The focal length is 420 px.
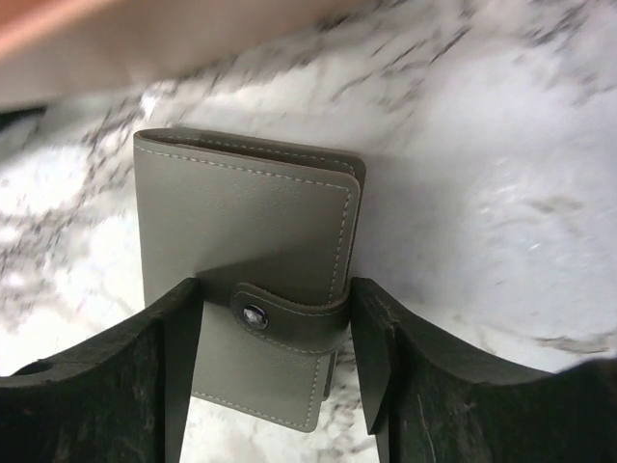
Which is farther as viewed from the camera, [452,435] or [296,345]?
[296,345]

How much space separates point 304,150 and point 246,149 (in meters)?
0.02

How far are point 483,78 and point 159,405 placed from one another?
4.77 inches

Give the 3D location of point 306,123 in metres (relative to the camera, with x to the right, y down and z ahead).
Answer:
(-0.001, -0.035, 0.136)

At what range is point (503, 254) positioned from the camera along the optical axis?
13.8cm

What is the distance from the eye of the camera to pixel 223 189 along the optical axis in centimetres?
12.7

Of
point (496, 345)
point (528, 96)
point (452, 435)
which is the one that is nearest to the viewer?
point (452, 435)

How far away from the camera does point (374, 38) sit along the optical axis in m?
0.12

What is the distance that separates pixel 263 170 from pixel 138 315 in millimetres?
52

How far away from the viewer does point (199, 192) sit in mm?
130

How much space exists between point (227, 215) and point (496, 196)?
0.08 meters

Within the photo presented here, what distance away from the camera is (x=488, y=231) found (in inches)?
5.35

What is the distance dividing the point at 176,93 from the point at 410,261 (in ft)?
0.32

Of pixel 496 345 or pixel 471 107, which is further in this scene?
pixel 496 345

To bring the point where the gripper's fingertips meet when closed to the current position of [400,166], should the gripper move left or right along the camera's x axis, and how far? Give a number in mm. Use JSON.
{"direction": "right", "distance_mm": 40}

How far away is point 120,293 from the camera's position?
18.3 cm

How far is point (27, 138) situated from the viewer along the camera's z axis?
162 millimetres

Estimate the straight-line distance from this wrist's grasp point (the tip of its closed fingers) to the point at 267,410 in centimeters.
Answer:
5.2

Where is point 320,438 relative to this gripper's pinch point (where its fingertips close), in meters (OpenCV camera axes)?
(0.016, 0.075, 0.040)

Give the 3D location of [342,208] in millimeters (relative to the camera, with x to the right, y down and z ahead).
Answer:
(10, -6, 119)

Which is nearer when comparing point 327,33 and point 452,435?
point 452,435

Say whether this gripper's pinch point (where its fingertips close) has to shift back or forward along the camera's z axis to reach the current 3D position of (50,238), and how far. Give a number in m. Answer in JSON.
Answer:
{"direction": "forward", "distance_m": 0.031}

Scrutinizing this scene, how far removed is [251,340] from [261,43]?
9.9 cm

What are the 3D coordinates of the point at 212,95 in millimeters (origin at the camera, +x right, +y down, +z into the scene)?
(-32, -46, 139)

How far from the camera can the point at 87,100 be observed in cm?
15.0

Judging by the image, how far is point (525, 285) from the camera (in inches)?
5.52

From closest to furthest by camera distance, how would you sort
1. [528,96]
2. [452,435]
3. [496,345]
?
[452,435], [528,96], [496,345]
